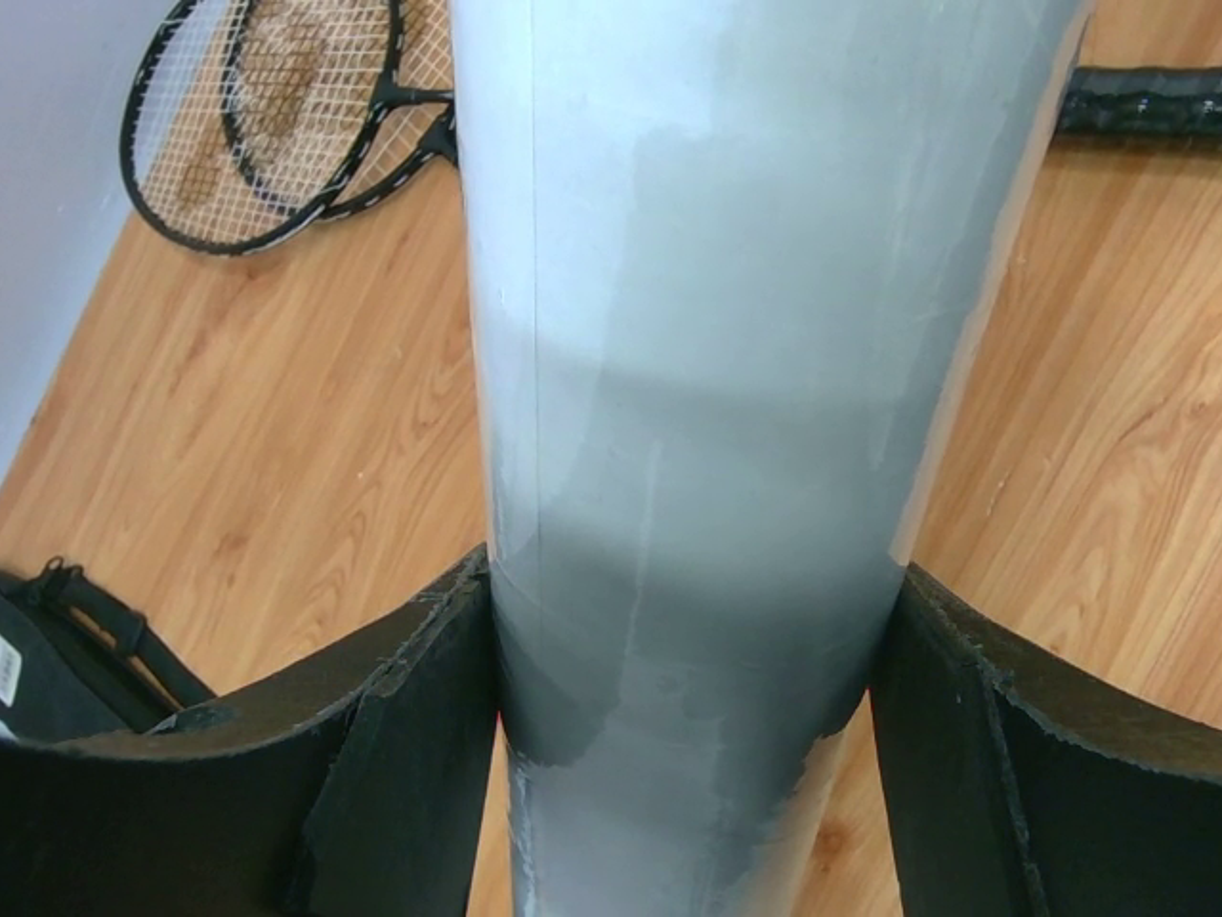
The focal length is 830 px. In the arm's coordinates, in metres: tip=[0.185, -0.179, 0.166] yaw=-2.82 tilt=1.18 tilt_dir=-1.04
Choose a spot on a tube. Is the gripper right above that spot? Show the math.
Tube: at (747, 161)
Spot straight below the gripper: (691, 563)
Offset right in the image ≈ 0.046 m
Offset up in the image ≈ 0.021 m
Image right, in the arm's axes = (cos(yaw), sin(yaw)) = (cos(-2.82), sin(-2.82)) = (-0.949, -0.316)
Image up, in the arm's axes = (-sin(yaw), cos(yaw)) = (0.316, -0.949)
Move = offset right × image right + offset up × image up = 0.046 × (-0.949, -0.316) + 0.021 × (0.316, -0.949) = (-0.037, -0.034) m
Goal = tip + move = (0.185, -0.179) + (-0.037, -0.034) = (0.148, -0.213) m
Distance to move = √((-0.037)² + (-0.034)²) = 0.050 m
Lined up (within 0.02 m)? 0.050 ≥ 0.02, so no
